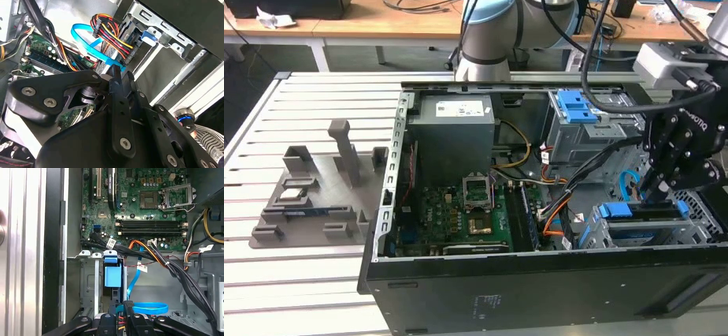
Prompt: what is distance between the point at x=148, y=328 and the point at x=173, y=303
(Unit: m)
Response: Just about 0.279 metres.

Prompt: Which has the larger distance to the camera, the point at x=98, y=318 or the point at x=53, y=274?
Response: The point at x=53, y=274 is more distant.

Prompt: I need to know: is the point at x=87, y=216 over 0.4 metres from the camera?
Response: No.

Prompt: Which is nearer to us in this shot, the point at x=173, y=303 or the point at x=202, y=250?
Response: I'd say the point at x=202, y=250.

Prompt: So how far away from us is the point at x=148, y=328 in this picture, in m?
Response: Close to 0.091 metres.

Prompt: Tell me the distance from the viewpoint to the point at x=64, y=312. (Unit: m)
Response: Somewhere near 0.173 metres.

